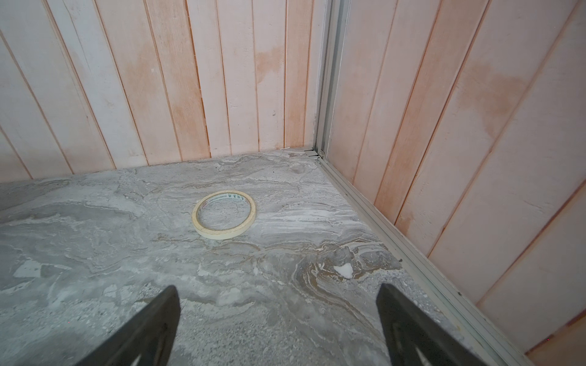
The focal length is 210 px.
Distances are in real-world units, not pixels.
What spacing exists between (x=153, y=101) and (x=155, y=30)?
11.7 cm

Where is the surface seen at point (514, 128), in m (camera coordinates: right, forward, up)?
(0.230, 0.201, 0.048)

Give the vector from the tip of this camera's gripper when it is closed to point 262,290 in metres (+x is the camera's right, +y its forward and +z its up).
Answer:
(-0.021, 0.126, -0.060)

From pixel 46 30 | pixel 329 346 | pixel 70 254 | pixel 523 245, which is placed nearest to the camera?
pixel 329 346

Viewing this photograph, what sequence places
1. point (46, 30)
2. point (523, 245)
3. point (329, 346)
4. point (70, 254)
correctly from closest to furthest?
point (329, 346) → point (523, 245) → point (70, 254) → point (46, 30)

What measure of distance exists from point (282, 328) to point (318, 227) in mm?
136

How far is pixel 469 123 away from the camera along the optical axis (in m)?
0.237

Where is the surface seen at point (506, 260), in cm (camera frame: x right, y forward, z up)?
(23.9, 21.7, -7.9)

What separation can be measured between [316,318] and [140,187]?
36.3 cm

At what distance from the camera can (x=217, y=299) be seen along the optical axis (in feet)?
0.697

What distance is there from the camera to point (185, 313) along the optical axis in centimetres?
20.1

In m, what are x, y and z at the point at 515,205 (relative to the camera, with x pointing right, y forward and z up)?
(0.236, 0.206, -0.023)

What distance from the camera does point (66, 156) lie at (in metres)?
0.422

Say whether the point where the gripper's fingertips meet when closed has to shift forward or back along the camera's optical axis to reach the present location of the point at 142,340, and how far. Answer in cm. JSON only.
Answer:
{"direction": "back", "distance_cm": 2.6}

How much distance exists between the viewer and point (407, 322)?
7.5cm

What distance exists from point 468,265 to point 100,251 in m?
0.460

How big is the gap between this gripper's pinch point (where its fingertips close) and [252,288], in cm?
14.4

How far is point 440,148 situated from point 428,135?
0.024 m

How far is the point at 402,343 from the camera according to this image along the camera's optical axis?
80mm

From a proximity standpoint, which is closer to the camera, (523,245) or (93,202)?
(523,245)

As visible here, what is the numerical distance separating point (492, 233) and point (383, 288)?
23.0 centimetres

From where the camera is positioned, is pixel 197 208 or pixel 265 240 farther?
pixel 197 208

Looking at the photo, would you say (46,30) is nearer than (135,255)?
No

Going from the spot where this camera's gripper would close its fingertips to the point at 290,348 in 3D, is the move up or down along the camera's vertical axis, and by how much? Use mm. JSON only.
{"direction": "down", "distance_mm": 86}

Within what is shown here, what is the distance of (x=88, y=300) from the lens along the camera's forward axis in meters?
0.210

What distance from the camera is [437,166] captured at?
276 millimetres

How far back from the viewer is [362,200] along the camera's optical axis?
1.295ft
